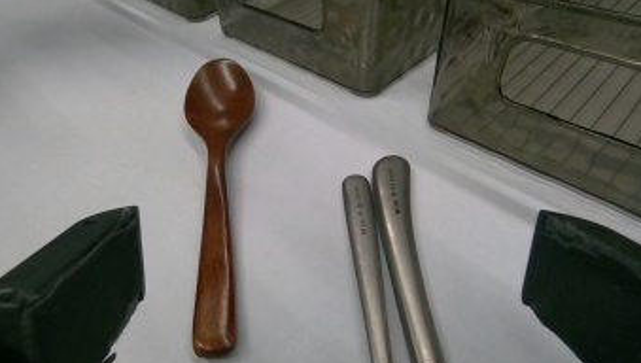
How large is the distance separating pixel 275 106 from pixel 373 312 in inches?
5.63

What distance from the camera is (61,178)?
21.3 centimetres

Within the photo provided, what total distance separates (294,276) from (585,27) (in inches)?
5.58

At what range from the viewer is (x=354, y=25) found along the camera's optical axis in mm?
224

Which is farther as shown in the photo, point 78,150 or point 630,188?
point 78,150

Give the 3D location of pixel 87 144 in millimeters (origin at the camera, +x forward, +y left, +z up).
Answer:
(233, 137, 22)

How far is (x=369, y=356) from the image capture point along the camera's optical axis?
142 millimetres

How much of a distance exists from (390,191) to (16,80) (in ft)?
0.952

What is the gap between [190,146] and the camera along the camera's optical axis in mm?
226

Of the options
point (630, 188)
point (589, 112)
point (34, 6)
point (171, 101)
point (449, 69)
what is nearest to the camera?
point (630, 188)

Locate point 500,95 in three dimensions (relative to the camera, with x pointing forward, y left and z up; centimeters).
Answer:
(19.2, -8.0, 3.9)

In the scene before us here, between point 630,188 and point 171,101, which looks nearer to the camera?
point 630,188

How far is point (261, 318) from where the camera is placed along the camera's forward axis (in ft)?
0.502

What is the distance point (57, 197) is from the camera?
20.3cm

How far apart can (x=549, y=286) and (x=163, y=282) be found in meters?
0.139

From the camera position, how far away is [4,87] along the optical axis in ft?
0.937

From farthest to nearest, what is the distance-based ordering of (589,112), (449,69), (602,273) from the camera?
(589,112), (449,69), (602,273)

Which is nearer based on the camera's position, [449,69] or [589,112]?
[449,69]

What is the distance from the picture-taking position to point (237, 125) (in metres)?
0.221

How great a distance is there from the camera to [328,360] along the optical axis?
0.141 metres

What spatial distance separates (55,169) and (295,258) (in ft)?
0.495

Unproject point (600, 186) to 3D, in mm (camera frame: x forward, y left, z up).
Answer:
(183, -119, -2)

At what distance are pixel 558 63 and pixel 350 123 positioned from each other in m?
0.138
